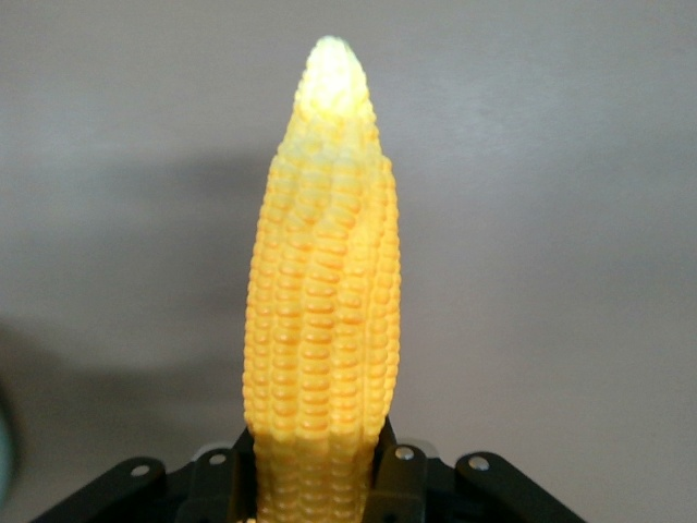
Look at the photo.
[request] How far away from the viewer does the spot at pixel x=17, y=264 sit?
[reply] Maybe 13.8 inches.
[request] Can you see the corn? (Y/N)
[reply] Y
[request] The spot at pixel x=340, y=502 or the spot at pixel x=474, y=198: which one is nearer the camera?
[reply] Should be the spot at pixel x=340, y=502.
